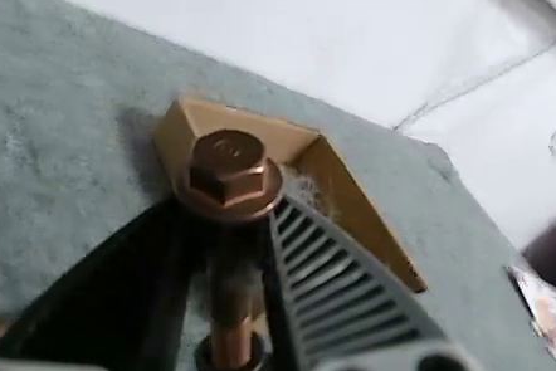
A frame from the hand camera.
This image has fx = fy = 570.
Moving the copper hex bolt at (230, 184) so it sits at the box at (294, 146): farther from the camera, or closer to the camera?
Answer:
farther
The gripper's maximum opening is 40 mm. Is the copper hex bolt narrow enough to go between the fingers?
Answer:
yes
